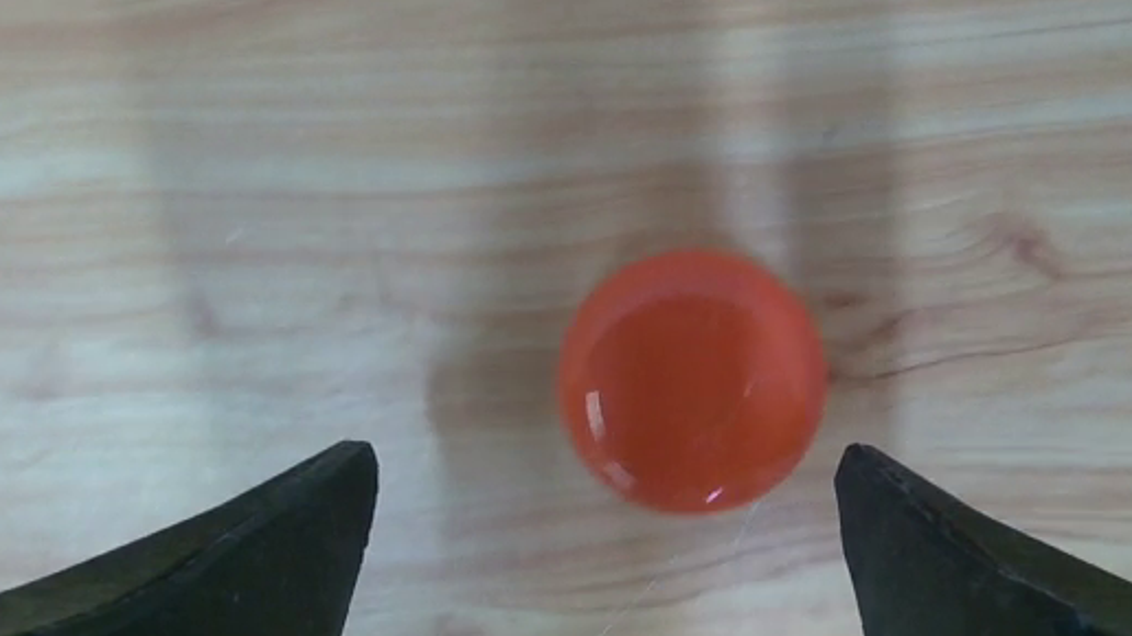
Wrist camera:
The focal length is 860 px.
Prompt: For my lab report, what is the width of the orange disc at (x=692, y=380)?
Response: Just about 4.9 cm.

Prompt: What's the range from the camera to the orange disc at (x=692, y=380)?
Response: About 14.9 cm from the camera.

